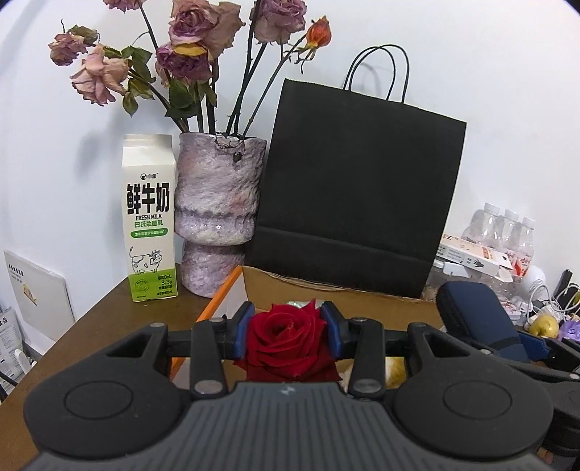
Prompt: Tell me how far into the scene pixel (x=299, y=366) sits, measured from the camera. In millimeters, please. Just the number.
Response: 108

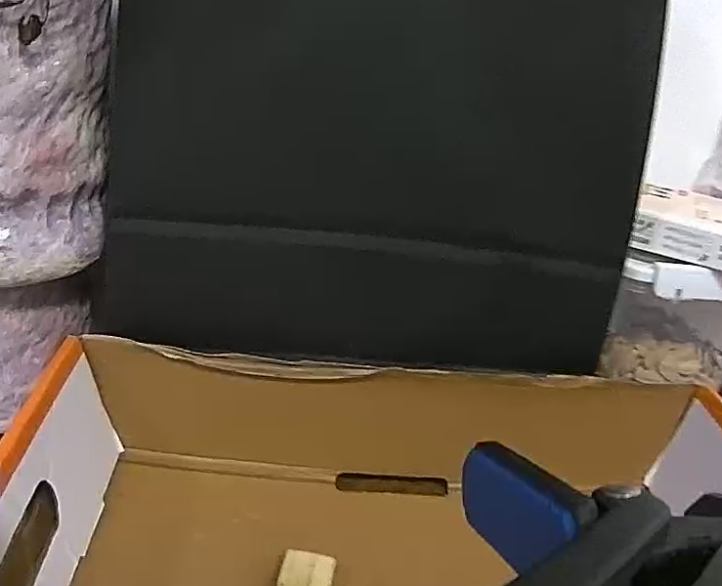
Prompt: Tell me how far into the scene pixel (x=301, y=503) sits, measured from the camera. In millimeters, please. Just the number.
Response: 349

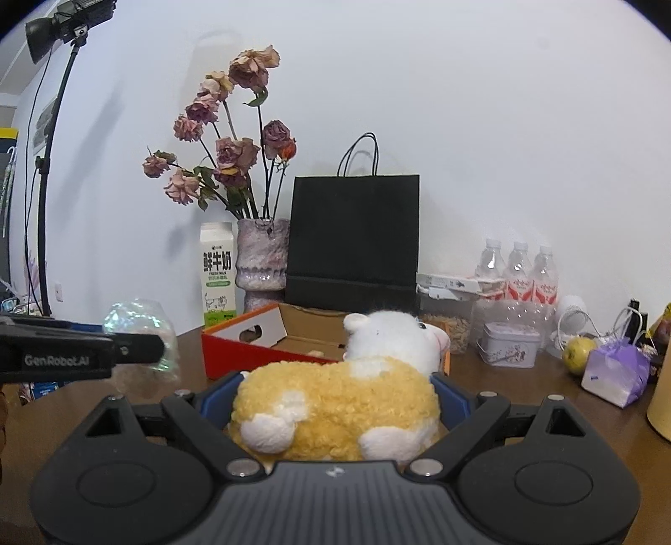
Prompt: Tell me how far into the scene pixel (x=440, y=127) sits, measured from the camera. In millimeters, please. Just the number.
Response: 577

